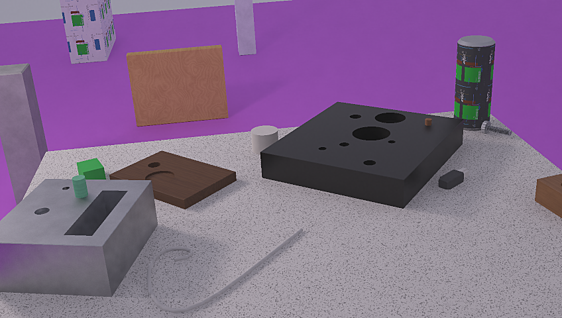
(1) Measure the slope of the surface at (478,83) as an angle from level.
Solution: about 90°
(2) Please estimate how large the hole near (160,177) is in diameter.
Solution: about 4 centimetres
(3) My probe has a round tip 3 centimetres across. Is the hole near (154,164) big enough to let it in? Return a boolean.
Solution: false
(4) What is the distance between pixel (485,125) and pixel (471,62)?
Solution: about 10 centimetres
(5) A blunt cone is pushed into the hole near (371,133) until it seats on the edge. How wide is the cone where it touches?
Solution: about 5 centimetres
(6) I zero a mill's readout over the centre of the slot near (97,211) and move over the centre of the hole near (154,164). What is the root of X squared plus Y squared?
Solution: about 22 centimetres
